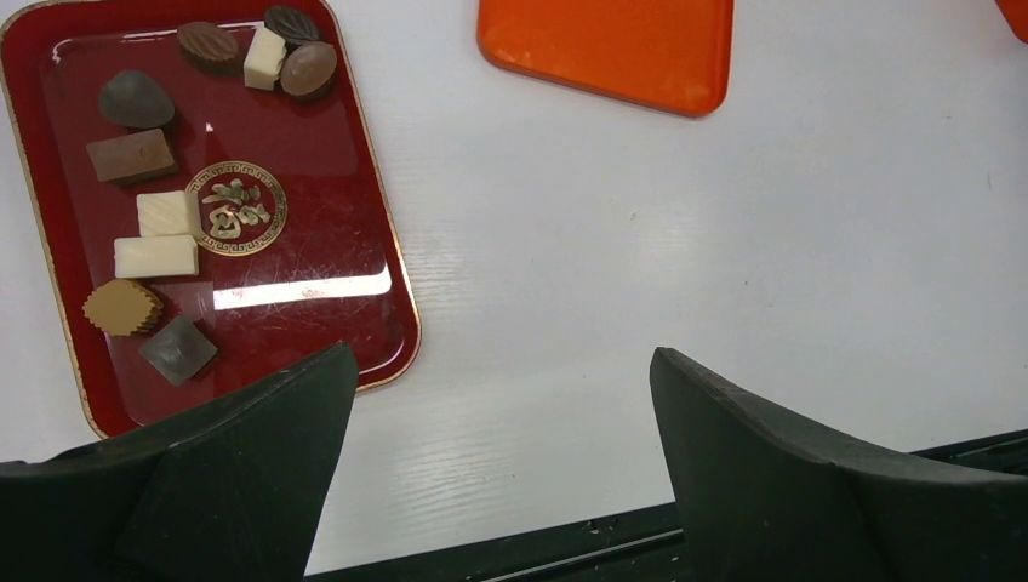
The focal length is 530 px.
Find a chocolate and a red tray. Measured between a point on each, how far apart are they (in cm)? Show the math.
Chocolate: pixel (133, 158), depth ~ 27.2 cm
Red tray: pixel (293, 297), depth ~ 29.9 cm
Offset in the image plane ~ 10.3 cm
Depth offset = 29.9 - 27.2 = 2.7 cm
Total distance = sqrt(offset in the image plane**2 + depth offset**2) = sqrt(10.3**2 + 2.7**2) = 10.6 cm
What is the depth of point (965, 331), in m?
0.43
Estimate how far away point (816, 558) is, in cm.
6.6
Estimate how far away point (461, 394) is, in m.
0.32
